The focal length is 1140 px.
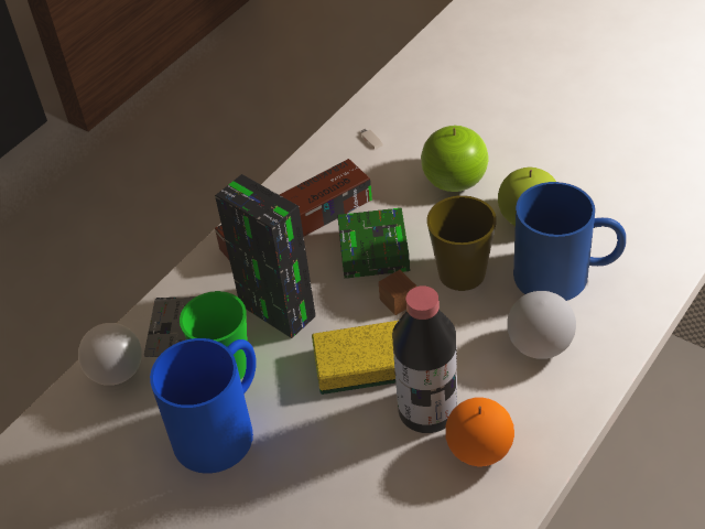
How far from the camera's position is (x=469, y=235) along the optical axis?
1293mm

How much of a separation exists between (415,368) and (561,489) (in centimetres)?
18.6

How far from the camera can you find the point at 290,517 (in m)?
1.104

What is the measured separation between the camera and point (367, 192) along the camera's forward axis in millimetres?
1380

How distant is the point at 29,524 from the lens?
112.1cm

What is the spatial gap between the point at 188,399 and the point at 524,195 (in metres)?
0.418

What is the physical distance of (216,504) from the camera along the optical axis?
1.120 meters

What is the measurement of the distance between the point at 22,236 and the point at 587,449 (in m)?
1.885

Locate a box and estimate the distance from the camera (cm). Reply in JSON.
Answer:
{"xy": [373, 243], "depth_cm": 130.4}

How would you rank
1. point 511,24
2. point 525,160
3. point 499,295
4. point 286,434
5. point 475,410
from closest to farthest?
point 475,410 < point 286,434 < point 499,295 < point 525,160 < point 511,24

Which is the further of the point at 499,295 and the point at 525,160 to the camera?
the point at 525,160

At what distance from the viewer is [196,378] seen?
1.160 m

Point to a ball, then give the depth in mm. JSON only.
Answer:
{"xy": [109, 354], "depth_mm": 1185}

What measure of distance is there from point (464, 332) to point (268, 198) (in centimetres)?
26.5

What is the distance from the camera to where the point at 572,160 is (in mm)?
1416

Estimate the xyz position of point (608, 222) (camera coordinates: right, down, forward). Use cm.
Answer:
(27.3, -4.5, 121.4)

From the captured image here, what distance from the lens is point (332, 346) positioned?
3.960 feet

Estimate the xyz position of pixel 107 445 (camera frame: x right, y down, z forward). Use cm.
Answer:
(-25.3, 18.7, 117.8)

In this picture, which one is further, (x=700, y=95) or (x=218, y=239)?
(x=700, y=95)

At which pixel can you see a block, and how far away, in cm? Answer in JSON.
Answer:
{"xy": [396, 291], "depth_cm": 125.1}
